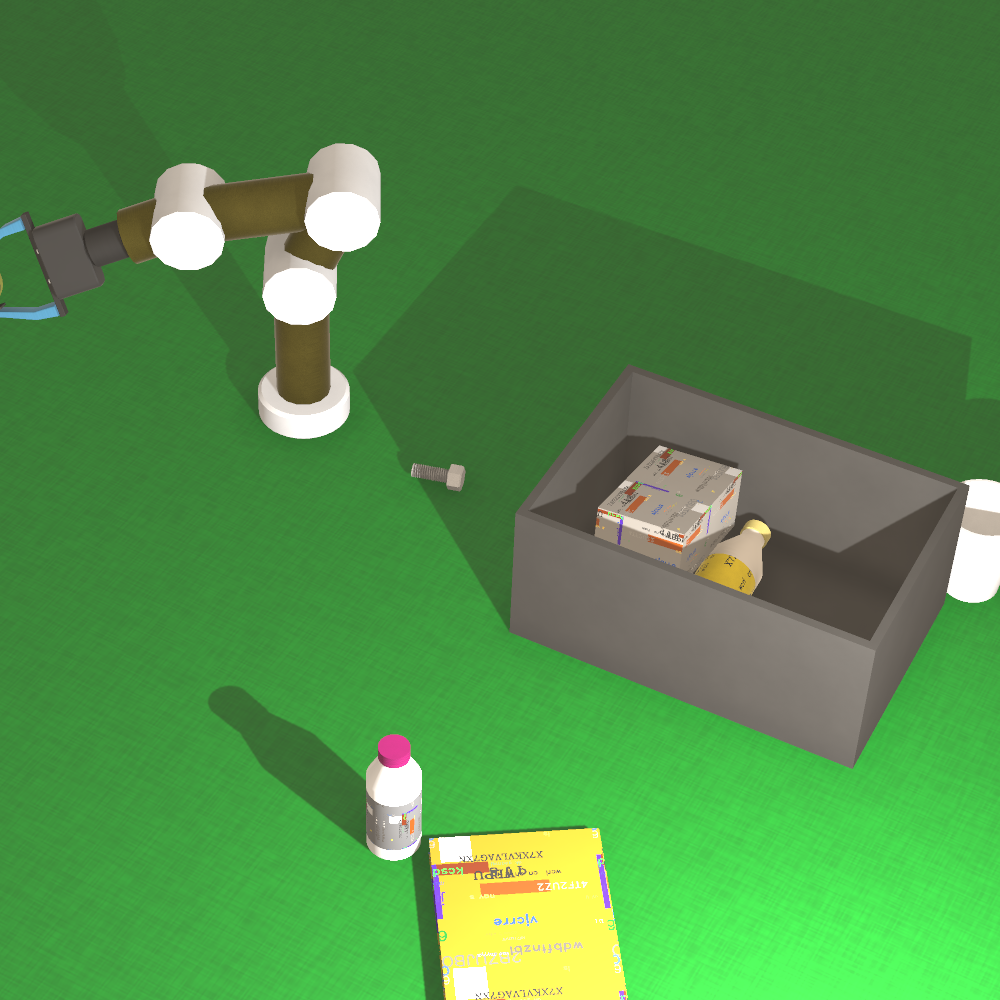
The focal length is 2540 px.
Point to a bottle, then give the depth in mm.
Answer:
[393,800], 2333 mm

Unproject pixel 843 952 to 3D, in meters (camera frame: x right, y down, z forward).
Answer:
(0.316, 0.416, 2.332)

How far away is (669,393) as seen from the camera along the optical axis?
265.2 cm

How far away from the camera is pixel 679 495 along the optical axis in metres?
2.588

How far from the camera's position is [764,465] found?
2651 millimetres

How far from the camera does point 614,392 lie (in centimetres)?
263.3

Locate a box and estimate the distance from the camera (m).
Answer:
[672, 508], 2.563 m

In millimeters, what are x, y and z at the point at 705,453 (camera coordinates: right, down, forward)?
(217, -49, 2681)

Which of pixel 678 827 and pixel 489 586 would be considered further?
pixel 489 586

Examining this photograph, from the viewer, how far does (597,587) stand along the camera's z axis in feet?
8.224

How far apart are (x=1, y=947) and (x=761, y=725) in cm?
76.6

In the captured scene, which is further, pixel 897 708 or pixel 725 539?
pixel 725 539

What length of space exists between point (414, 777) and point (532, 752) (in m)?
0.195

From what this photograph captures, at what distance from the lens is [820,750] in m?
2.499

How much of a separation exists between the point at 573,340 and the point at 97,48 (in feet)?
2.786

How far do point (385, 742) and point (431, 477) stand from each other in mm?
504

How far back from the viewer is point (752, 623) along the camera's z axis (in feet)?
7.983

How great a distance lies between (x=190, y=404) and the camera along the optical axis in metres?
2.854
